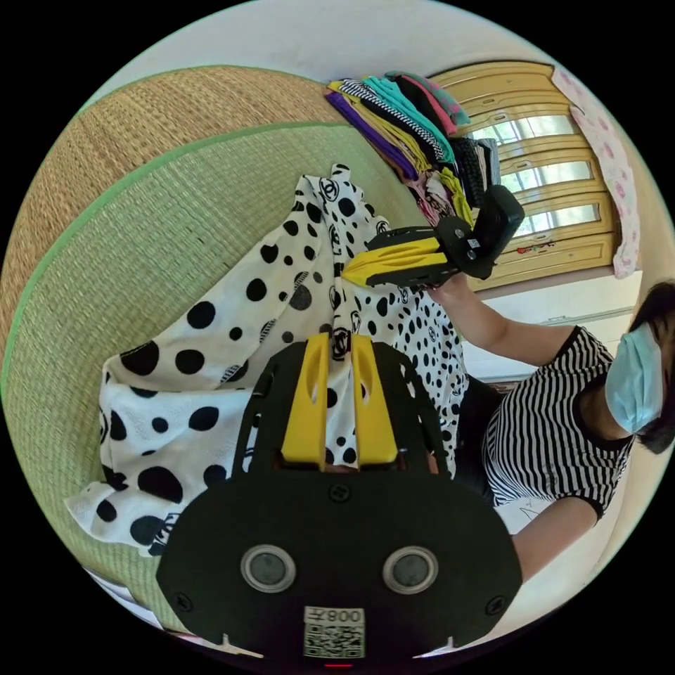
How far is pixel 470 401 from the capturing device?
0.58m

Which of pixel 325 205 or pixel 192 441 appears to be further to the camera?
pixel 325 205

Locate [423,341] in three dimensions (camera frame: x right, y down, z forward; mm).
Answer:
(183, -4, 405)

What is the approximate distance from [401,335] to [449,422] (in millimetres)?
292

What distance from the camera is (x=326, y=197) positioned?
8.88 inches

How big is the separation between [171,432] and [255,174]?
0.865ft

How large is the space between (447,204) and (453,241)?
2.113 ft

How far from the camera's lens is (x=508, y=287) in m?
1.51

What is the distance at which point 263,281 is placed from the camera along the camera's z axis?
0.17 m

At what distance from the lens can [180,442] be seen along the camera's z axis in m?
0.10

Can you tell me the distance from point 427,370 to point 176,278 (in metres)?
0.45

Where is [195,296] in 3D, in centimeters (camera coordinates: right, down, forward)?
(-11.1, -3.6, 12.7)

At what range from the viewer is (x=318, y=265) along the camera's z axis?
0.706 ft

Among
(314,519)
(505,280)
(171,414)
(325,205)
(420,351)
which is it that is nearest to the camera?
(314,519)

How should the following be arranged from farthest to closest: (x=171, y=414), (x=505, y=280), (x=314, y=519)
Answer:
(x=505, y=280) → (x=171, y=414) → (x=314, y=519)

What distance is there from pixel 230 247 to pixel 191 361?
104 millimetres

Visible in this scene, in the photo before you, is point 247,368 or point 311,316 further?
point 311,316

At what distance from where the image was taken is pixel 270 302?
170 mm

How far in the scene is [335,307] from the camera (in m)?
0.22

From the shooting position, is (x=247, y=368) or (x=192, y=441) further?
(x=247, y=368)

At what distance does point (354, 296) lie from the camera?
0.25m

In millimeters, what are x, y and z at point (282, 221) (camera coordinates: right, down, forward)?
(-63, -135, 191)

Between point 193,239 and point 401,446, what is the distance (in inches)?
7.85
